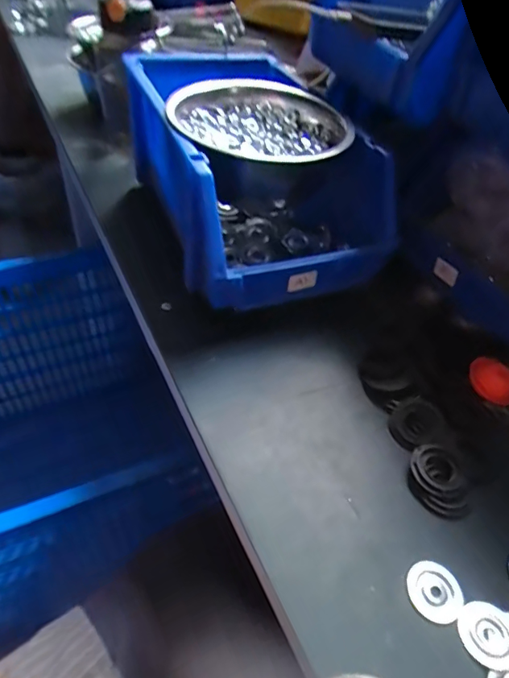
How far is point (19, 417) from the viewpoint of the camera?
3.348 ft

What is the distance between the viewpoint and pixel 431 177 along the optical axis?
1.526 feet

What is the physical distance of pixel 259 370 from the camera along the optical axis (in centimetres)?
41.2

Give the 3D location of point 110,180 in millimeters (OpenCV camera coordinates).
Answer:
(-211, -233, 670)

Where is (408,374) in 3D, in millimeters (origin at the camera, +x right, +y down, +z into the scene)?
(138, 32, 408)

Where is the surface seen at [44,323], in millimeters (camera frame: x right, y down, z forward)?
(-419, -31, 909)

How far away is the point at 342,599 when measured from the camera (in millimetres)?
295

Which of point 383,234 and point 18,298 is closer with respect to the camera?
point 383,234

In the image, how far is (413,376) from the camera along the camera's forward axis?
408 mm

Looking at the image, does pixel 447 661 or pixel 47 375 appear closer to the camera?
pixel 447 661

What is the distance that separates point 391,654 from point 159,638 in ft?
0.69

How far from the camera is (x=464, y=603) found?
296 millimetres

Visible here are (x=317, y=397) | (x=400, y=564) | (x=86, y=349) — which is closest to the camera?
(x=400, y=564)

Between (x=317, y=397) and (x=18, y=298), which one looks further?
(x=18, y=298)

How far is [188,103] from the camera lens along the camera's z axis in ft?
1.47

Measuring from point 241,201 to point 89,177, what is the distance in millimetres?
317

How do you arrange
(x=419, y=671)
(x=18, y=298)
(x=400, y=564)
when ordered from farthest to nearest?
(x=18, y=298), (x=400, y=564), (x=419, y=671)

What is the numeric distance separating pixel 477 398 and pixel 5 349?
858 mm

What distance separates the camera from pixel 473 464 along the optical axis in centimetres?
36.5

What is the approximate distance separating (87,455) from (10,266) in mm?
517

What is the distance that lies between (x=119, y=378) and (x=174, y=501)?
0.53m

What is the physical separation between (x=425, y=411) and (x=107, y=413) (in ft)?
2.86

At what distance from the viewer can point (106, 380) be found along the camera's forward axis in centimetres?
107.2
